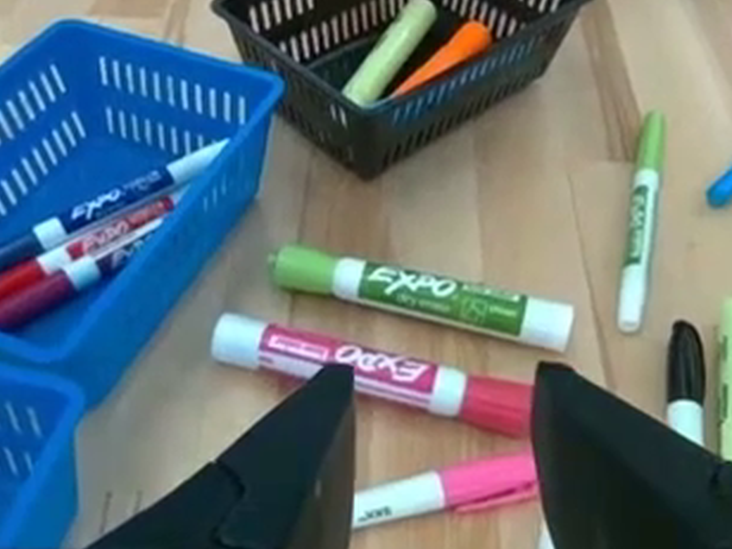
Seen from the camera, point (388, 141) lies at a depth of 34.3 cm.
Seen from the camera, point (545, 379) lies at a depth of 10.1 cm.
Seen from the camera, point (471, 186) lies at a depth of 35.8 cm.
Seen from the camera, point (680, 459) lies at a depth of 7.5 cm.
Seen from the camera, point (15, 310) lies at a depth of 29.8 cm.
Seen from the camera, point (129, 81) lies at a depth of 34.5 cm.
